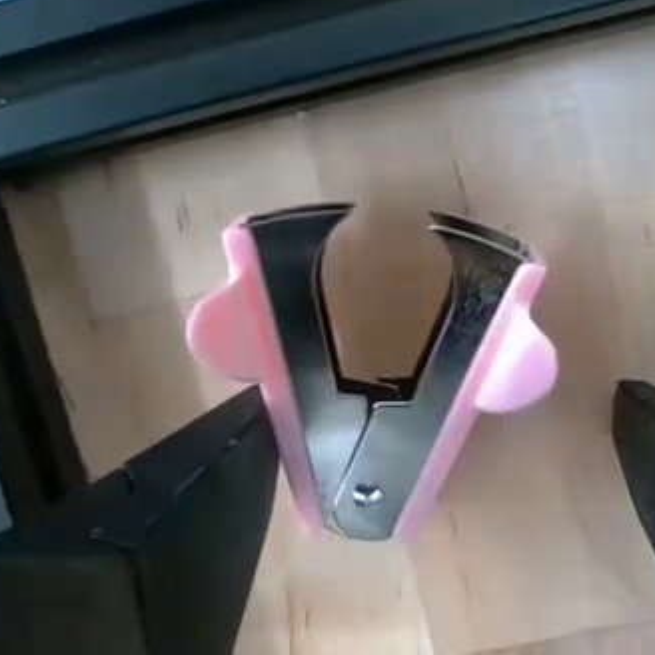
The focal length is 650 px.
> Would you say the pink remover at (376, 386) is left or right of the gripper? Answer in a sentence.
Relative to the gripper, the pink remover at (376, 386) is on the left.
